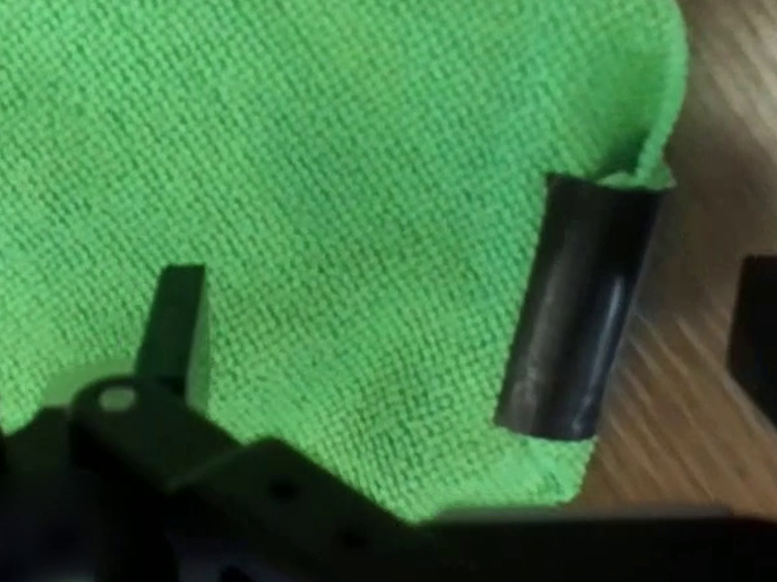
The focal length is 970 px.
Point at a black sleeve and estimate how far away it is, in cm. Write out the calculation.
Position in the image: (583, 306)
Endpoints: (548, 439), (607, 186)
Span in pixels = sqrt((607 - 548)^2 + (439 - 186)^2) = 260 px
True span: about 4.5 cm
Distance = focal length * true span / span in pixels = 970 * 4.5 / 260 = 16.8 cm
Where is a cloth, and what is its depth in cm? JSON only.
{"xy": [128, 45], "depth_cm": 17.4}
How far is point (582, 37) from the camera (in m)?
0.159
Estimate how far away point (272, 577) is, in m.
0.083
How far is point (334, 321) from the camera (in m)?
0.182
